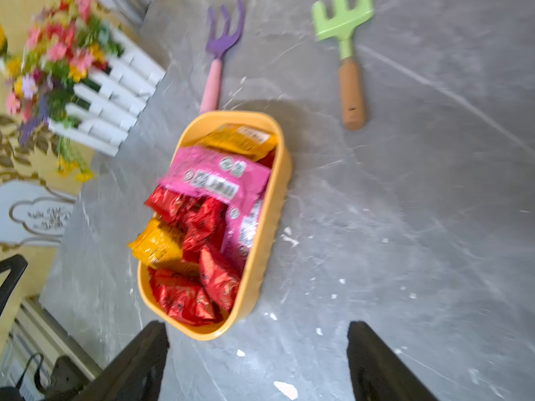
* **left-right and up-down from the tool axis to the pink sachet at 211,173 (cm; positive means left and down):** 4.6, 2.2
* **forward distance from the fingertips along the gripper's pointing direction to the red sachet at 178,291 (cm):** 14.0
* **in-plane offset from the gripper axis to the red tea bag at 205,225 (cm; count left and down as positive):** 5.5, 8.1
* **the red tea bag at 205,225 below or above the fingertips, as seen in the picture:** above
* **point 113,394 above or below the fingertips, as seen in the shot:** below
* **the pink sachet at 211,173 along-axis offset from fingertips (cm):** 19.8
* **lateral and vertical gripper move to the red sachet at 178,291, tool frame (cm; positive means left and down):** 8.1, 13.0
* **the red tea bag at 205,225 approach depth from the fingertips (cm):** 18.8
